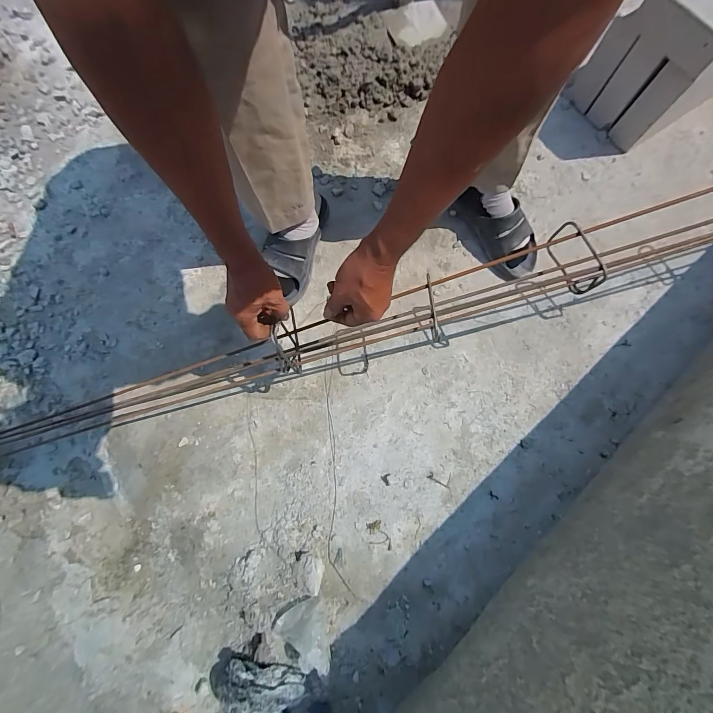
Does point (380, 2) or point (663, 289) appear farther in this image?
point (380, 2)

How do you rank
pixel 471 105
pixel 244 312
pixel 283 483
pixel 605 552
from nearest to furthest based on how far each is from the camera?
1. pixel 471 105
2. pixel 244 312
3. pixel 605 552
4. pixel 283 483

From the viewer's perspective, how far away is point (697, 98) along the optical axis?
3.200ft

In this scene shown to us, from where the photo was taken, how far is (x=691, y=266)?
864mm

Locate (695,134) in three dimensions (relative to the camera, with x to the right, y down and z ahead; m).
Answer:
(0.917, -0.602, 0.953)

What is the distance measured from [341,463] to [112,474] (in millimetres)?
477

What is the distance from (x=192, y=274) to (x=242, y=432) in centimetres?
38.4

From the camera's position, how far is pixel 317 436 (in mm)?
728

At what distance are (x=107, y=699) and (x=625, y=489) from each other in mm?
1006

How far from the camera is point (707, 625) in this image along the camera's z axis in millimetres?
369

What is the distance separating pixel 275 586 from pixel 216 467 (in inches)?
9.87

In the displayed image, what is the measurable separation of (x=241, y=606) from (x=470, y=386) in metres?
0.622

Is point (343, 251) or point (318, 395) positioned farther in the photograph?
point (343, 251)

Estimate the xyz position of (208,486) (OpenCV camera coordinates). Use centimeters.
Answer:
(-29.2, 25.8, 69.7)

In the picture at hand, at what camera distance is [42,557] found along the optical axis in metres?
0.692

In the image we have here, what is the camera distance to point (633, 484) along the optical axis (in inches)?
24.25

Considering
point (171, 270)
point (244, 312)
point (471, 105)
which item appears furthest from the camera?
point (171, 270)

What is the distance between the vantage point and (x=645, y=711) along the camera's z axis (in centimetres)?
35.2

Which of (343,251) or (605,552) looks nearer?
(605,552)

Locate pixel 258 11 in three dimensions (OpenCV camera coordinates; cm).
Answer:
(-11.5, -40.4, 41.1)

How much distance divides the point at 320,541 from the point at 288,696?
23.3 centimetres

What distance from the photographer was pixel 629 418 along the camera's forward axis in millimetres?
743

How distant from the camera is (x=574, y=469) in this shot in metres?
0.716
